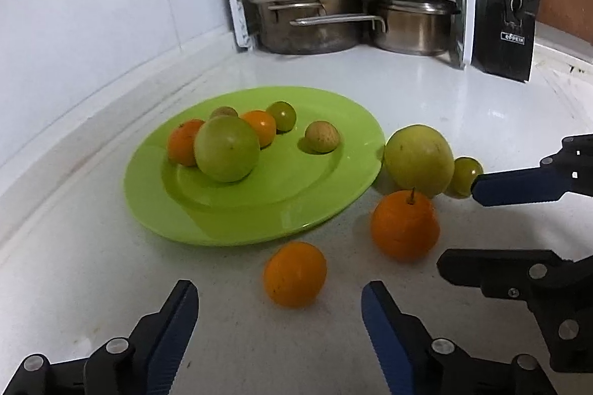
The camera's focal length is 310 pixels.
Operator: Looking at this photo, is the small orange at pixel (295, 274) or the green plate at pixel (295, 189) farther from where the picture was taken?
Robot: the green plate
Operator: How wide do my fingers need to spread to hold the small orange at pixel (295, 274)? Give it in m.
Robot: 0.030 m
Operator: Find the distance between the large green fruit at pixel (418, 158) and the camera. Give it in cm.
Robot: 18.0 cm
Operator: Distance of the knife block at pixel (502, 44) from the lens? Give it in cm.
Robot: 33.4 cm
